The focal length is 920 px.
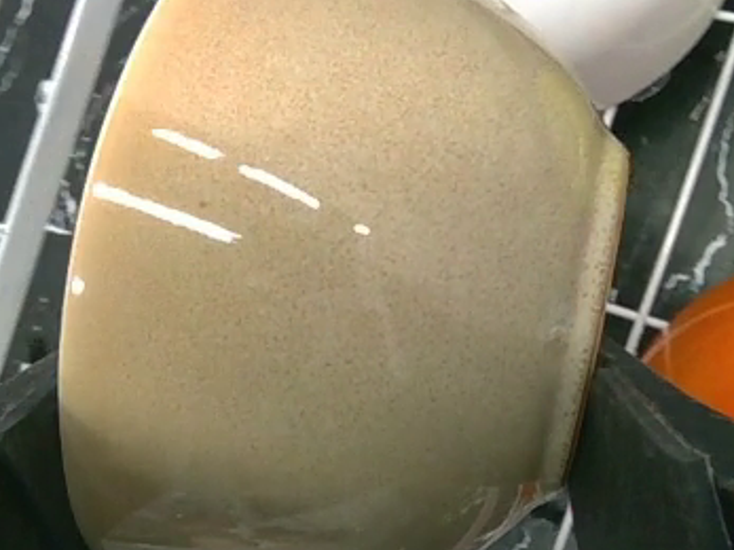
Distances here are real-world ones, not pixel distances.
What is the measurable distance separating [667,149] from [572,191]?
0.612 feet

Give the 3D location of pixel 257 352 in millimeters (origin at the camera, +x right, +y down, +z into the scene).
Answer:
(-12, 9, 104)

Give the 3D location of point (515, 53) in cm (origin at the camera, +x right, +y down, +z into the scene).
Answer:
(2.0, -3.0, 12.1)

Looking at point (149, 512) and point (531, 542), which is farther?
point (531, 542)

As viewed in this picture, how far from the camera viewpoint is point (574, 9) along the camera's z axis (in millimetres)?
216

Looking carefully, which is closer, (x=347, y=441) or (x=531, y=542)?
(x=347, y=441)

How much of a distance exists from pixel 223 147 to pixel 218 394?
0.091ft

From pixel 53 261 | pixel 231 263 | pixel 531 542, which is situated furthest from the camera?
pixel 53 261

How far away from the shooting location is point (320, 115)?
10.6 cm

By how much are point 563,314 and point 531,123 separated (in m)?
0.024

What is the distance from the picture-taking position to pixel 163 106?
4.06 inches

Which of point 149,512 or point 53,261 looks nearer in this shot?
point 149,512

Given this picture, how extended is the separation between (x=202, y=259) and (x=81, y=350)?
0.017 metres

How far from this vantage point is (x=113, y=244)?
10.2 centimetres

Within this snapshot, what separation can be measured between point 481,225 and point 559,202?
1.2cm

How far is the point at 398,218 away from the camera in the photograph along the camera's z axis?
0.349ft

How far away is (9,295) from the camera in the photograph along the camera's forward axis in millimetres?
259

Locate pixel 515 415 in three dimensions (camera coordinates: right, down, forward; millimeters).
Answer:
(19, 17, 115)

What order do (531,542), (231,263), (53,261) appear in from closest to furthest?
(231,263) < (531,542) < (53,261)

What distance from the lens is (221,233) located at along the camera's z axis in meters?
0.102

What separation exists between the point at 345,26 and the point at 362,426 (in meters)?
0.048

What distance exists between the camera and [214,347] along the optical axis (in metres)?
0.103

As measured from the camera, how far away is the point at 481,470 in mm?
116
